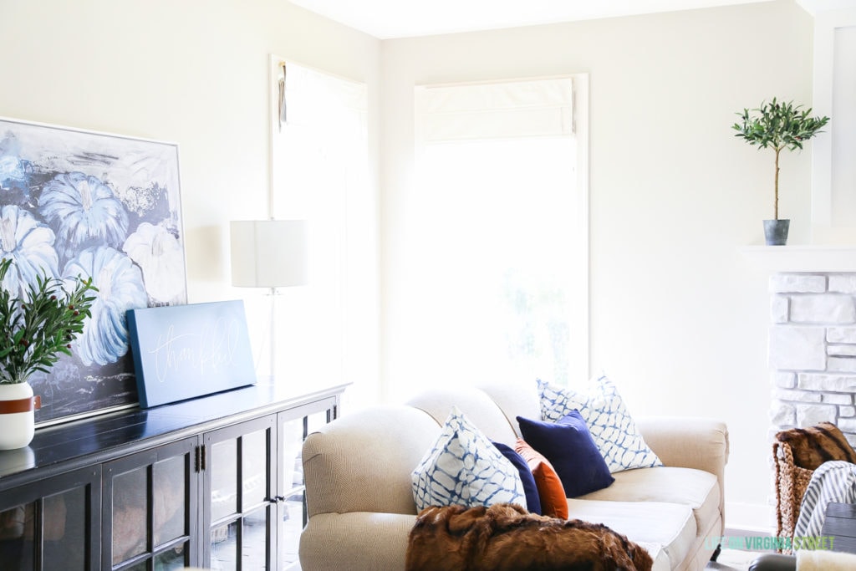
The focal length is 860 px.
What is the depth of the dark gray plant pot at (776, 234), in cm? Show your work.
Opposite edges: (763, 225), (789, 225)
True size ~ 13.1 cm
Size in the image = 789 - 763 = 26 px
Distance = focal length * true size / size in the image = 860 * 13.1 / 26 = 433.3 cm
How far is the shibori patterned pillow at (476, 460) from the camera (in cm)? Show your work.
Opposite edges: (411, 480), (522, 481)
True size ~ 30.9 cm
Size in the image = sqrt((522 - 411)**2 + (481 - 480)**2) = 111 px
Distance = focal length * true size / size in the image = 860 * 30.9 / 111 = 239.4 cm
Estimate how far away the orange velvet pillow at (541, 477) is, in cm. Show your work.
Opposite edges: (520, 437), (554, 517)
True size ~ 27.8 cm
Size in the image = sqrt((554 - 520)**2 + (517 - 437)**2) = 87 px
Distance = focal length * true size / size in the image = 860 * 27.8 / 87 = 274.8 cm
